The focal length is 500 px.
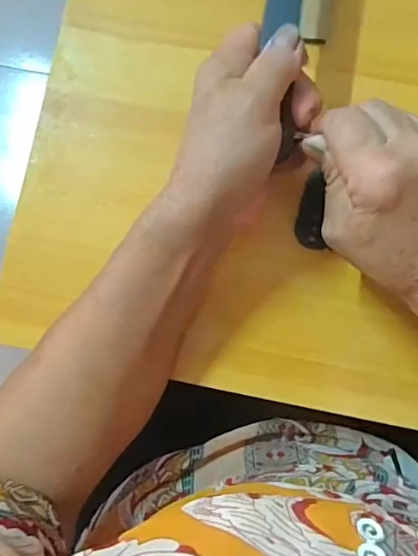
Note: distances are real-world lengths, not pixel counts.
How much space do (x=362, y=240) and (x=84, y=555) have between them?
0.591ft

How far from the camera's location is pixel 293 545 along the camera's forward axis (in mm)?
213

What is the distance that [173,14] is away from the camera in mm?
330

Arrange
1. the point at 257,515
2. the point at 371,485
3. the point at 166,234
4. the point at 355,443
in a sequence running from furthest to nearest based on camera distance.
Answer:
1. the point at 355,443
2. the point at 371,485
3. the point at 166,234
4. the point at 257,515

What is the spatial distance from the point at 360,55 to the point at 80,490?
32.2 centimetres

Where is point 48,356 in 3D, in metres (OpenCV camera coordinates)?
(-0.087, 0.043, 0.274)

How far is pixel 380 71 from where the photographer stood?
1.062 feet

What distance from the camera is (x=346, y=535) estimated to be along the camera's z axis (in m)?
0.22

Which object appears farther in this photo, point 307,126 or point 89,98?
point 89,98

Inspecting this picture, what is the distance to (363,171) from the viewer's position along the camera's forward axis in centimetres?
22.4

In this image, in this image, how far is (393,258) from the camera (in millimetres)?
238

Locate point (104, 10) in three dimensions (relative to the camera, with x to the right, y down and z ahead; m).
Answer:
(-0.070, -0.178, 0.327)

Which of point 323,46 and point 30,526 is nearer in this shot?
point 30,526

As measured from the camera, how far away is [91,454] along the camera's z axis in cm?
28.5

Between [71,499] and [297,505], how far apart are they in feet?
0.43

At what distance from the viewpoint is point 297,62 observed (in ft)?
0.81

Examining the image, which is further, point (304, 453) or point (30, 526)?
point (304, 453)

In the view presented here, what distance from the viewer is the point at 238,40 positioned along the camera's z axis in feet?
0.85

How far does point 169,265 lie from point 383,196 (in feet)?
0.36

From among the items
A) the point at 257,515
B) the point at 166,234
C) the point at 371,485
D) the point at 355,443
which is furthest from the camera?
the point at 355,443

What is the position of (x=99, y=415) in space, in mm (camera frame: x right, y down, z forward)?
(-60, 75, 275)

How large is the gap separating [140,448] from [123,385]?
134 mm

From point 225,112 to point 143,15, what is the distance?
0.487 ft
